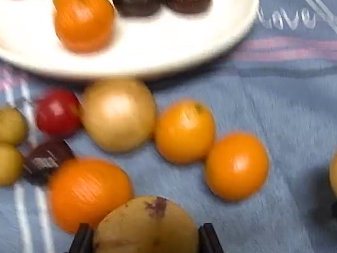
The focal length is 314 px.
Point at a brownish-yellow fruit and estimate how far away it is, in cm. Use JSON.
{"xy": [146, 247], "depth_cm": 10.2}
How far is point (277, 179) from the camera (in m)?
0.192
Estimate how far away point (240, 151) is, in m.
0.168
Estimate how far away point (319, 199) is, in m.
0.185
